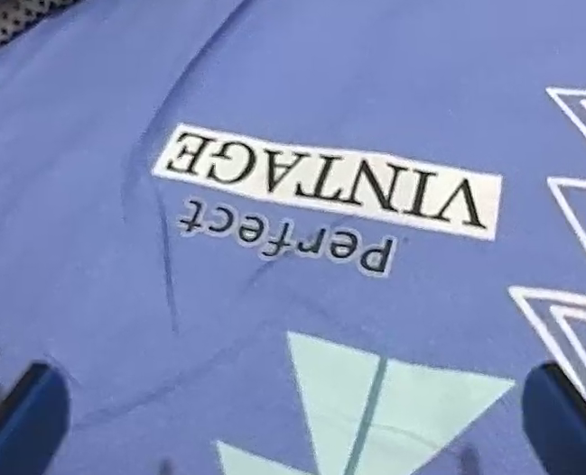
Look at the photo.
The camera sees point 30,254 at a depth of 282 mm.
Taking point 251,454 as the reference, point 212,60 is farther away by 138 mm.
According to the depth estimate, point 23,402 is 94 mm from the camera.
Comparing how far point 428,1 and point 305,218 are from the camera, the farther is point 428,1.
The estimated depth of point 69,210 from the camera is 294 mm.
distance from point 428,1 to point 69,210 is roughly 262 mm
